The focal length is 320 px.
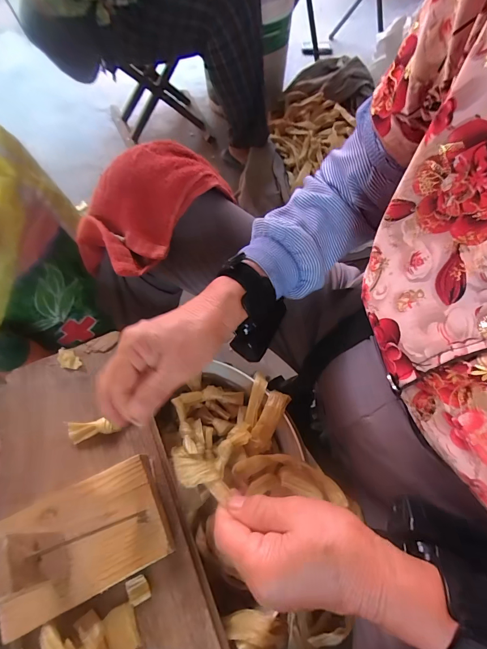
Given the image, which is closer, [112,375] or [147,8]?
[112,375]

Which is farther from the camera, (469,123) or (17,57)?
(17,57)

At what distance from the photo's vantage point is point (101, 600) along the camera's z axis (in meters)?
0.280

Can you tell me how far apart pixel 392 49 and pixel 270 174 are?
1.355 ft

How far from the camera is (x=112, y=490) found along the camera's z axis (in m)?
0.306

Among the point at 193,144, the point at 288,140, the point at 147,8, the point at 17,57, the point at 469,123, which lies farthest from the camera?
the point at 17,57

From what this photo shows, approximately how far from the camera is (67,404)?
0.368 metres

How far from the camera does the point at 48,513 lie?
0.981 ft

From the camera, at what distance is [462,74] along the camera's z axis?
0.153 meters

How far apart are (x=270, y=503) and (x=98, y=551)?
0.171m

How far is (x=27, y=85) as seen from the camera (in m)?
1.274

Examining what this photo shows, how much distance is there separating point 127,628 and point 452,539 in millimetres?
275

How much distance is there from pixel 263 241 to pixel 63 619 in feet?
1.210

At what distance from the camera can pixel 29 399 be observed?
0.368 metres

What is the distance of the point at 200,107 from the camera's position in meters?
0.997

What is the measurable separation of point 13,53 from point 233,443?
62.42 inches

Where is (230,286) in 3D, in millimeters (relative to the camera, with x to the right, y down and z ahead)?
(-12, -33, 278)

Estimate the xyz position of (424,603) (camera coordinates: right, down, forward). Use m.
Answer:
(0.107, 0.165, 0.190)

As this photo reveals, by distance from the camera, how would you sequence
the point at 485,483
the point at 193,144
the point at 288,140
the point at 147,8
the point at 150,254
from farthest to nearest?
the point at 193,144
the point at 288,140
the point at 147,8
the point at 150,254
the point at 485,483

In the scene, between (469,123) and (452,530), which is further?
(452,530)

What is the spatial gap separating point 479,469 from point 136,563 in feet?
0.915

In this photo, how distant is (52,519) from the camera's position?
0.297m

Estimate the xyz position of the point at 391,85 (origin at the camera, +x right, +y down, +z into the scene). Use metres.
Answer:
(0.102, -0.165, 0.222)
